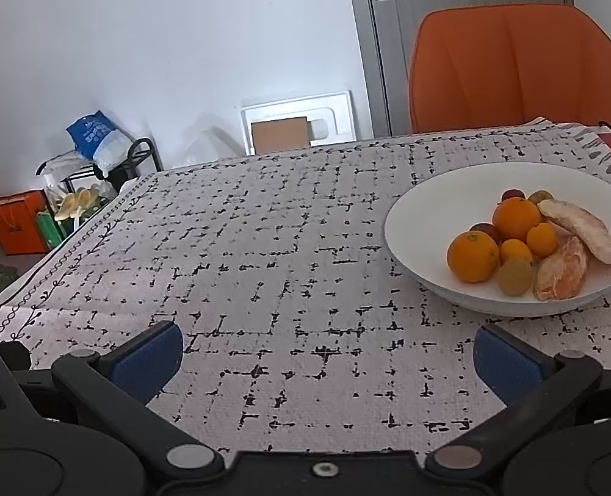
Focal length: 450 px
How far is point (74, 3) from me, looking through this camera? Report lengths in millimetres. 1706
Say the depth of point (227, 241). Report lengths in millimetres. 441
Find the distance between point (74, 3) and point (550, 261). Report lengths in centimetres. 220.8
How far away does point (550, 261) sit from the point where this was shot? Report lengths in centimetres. 29.0
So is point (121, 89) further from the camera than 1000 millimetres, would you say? Yes
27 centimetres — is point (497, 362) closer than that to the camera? Yes
